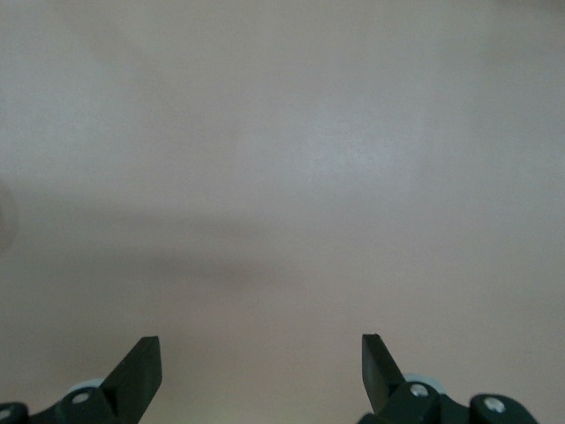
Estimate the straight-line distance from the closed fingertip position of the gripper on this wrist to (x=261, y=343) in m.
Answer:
0.538

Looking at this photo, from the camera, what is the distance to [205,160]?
0.629 metres

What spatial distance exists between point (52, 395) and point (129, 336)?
7.96 inches

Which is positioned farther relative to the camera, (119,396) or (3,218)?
(3,218)

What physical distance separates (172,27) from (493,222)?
0.689 meters

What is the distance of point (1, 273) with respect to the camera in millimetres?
653

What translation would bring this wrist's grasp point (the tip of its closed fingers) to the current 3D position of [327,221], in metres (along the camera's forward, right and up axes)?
(0.476, 0.090, 0.045)

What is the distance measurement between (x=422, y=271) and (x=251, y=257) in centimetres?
32.7

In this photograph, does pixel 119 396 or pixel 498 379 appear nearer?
pixel 119 396

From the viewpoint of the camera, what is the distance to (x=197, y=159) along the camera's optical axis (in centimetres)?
62.9

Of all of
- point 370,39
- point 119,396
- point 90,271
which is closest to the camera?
point 119,396

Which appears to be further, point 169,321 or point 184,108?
point 169,321

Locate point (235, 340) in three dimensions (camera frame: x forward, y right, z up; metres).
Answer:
(0.664, -0.096, -0.248)

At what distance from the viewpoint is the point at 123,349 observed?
0.666m

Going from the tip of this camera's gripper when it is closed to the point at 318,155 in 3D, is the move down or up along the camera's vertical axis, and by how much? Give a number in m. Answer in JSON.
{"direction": "up", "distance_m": 0.165}

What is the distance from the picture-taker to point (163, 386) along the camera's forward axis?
26.51 inches

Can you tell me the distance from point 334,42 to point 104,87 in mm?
423

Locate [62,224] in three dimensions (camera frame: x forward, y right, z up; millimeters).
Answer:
(643, -422, -22)

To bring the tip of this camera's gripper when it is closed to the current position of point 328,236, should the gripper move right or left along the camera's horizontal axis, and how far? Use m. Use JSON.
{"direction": "right", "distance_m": 0.094}

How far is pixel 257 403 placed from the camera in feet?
2.223

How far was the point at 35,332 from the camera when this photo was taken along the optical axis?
66.4 centimetres

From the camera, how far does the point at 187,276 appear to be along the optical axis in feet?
2.139

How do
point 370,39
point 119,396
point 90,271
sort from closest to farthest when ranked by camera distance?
point 119,396 → point 370,39 → point 90,271

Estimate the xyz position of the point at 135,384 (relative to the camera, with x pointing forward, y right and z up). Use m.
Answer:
(0.126, -0.055, -0.064)

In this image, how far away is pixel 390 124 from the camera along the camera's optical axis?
62.1 centimetres

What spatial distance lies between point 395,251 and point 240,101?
40.0 centimetres

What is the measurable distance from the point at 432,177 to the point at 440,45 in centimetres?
23.6
